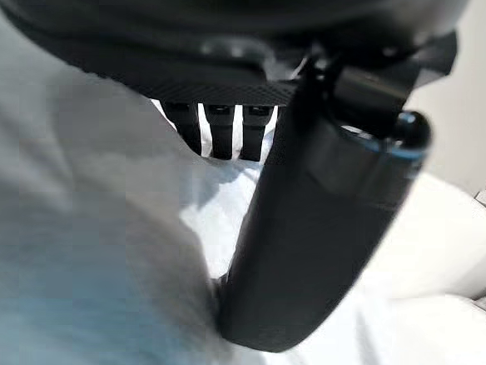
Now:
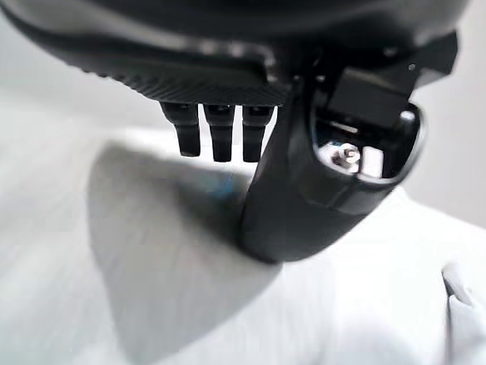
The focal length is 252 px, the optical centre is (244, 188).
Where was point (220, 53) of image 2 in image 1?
on the gripper
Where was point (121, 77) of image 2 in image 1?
on the gripper
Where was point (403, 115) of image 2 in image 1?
on the gripper
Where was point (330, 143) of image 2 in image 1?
moved
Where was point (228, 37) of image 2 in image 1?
on the gripper
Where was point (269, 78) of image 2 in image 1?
on the gripper
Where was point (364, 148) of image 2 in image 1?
moved
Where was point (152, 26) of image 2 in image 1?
on the gripper
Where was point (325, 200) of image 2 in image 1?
on the gripper
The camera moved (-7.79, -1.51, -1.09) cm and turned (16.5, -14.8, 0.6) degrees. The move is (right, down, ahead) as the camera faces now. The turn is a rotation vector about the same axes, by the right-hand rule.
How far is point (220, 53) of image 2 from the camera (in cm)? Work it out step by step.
In image 1: it moves with the camera, so can't triangulate
Depth by eye ≈ 5.5 cm
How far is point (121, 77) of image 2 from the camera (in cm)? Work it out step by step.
In image 1: it moves with the camera, so can't triangulate
Depth by eye ≈ 6.5 cm
